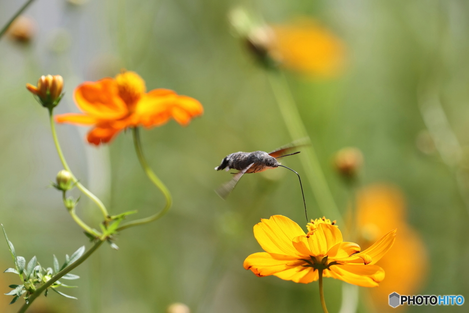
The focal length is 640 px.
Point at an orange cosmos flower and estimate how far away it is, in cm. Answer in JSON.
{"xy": [315, 253], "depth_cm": 25.2}
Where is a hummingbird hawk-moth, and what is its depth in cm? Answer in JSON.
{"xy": [254, 166], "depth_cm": 27.6}
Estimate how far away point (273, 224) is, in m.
0.24
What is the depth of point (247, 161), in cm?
27.8
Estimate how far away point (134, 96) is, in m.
0.33
